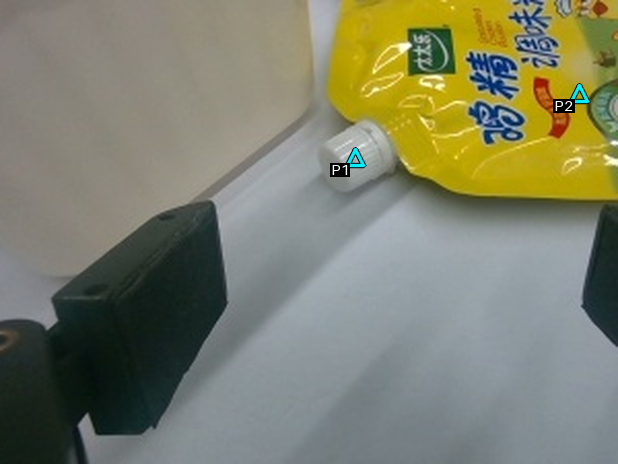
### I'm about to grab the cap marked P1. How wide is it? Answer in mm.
20

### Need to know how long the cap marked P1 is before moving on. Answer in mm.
28

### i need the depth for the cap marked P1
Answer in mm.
156

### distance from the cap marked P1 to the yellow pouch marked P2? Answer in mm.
94

